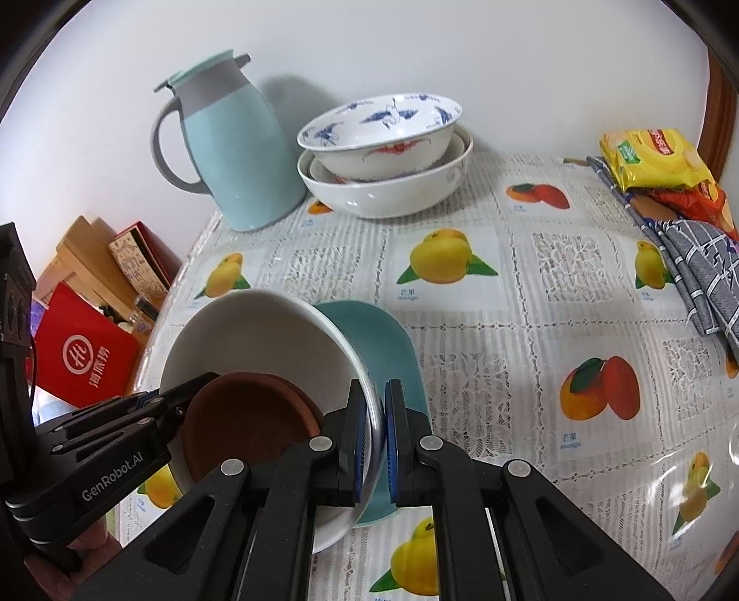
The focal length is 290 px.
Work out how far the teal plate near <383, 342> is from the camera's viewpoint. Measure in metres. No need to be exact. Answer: about 0.18 metres
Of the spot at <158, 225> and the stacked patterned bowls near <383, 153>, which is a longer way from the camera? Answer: the spot at <158, 225>
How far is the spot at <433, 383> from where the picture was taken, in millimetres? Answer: about 194 millimetres
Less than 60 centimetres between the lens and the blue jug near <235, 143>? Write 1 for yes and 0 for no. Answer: 1
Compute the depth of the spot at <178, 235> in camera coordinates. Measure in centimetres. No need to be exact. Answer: about 53 centimetres
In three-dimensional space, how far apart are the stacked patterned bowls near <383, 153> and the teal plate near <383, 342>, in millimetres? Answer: about 161 millimetres
